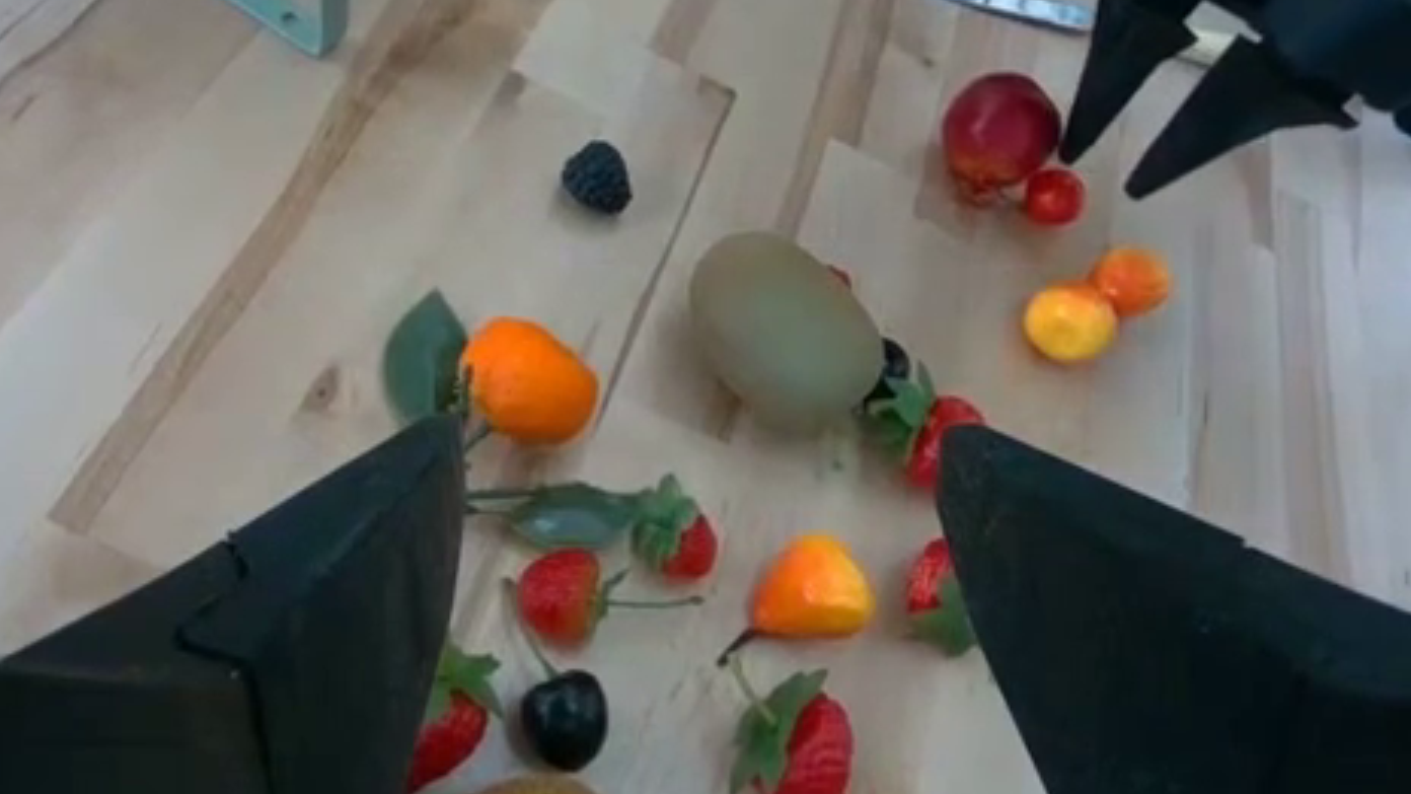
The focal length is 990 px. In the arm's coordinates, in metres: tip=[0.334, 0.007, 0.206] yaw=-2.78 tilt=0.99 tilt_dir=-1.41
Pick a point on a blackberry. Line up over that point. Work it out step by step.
Blackberry: at (597, 171)
Going straight down, the gripper lands at: (456, 750)
Offset right in the image ~ 0.031 m
Offset up in the image ~ 0.193 m
Image right, in the arm's axes = (cos(yaw), sin(yaw)) = (cos(-2.78), sin(-2.78)) = (-0.935, -0.354)
Image up, in the arm's axes = (-sin(yaw), cos(yaw)) = (0.354, -0.935)
Move = offset right * image right + offset up * image up = 0.031 * (-0.935, -0.354) + 0.193 * (0.354, -0.935) = (0.039, -0.191) m
Target = tip + move = (0.334, 0.007) + (0.039, -0.191) = (0.373, -0.184) m
Length of the move = sqrt(0.039**2 + (-0.191)**2) = 0.195 m
Lined up already (within 0.02 m)? 0.195 >= 0.02, so no
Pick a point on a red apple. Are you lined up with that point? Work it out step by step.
Red apple: at (1005, 117)
Going straight down, the gripper lands at: (456, 750)
Offset right in the image ~ 0.195 m
Offset up in the image ~ 0.243 m
Image right, in the arm's axes = (cos(yaw), sin(yaw)) = (cos(-2.78), sin(-2.78)) = (-0.935, -0.354)
Image up, in the arm's axes = (-sin(yaw), cos(yaw)) = (0.354, -0.935)
Move = offset right * image right + offset up * image up = 0.195 * (-0.935, -0.354) + 0.243 * (0.354, -0.935) = (-0.096, -0.296) m
Target = tip + move = (0.334, 0.007) + (-0.096, -0.296) = (0.238, -0.289) m
Length of the move = sqrt((-0.096)**2 + (-0.296)**2) = 0.311 m
Lined up (within 0.02 m)? 0.311 >= 0.02, so no
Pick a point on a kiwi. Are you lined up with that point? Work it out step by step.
Kiwi: at (786, 336)
Going straight down, the gripper lands at: (456, 750)
Offset right in the image ~ 0.090 m
Offset up in the image ~ 0.123 m
Image right, in the arm's axes = (cos(yaw), sin(yaw)) = (cos(-2.78), sin(-2.78)) = (-0.935, -0.354)
Image up, in the arm's axes = (-sin(yaw), cos(yaw)) = (0.354, -0.935)
Move = offset right * image right + offset up * image up = 0.090 * (-0.935, -0.354) + 0.123 * (0.354, -0.935) = (-0.041, -0.147) m
Target = tip + move = (0.334, 0.007) + (-0.041, -0.147) = (0.293, -0.140) m
Length of the move = sqrt((-0.041)**2 + (-0.147)**2) = 0.153 m
Lined up (within 0.02 m)? 0.153 >= 0.02, so no
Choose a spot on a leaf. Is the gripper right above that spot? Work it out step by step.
Leaf: at (430, 336)
Going straight down, the gripper lands at: (456, 750)
Offset right in the image ~ -0.019 m
Offset up in the image ~ 0.125 m
Image right, in the arm's axes = (cos(yaw), sin(yaw)) = (cos(-2.78), sin(-2.78)) = (-0.935, -0.354)
Image up, in the arm's axes = (-sin(yaw), cos(yaw)) = (0.354, -0.935)
Move = offset right * image right + offset up * image up = -0.019 * (-0.935, -0.354) + 0.125 * (0.354, -0.935) = (0.062, -0.110) m
Target = tip + move = (0.334, 0.007) + (0.062, -0.110) = (0.396, -0.103) m
Length of the move = sqrt(0.062**2 + (-0.110)**2) = 0.126 m
Lined up (within 0.02 m)? 0.126 >= 0.02, so no
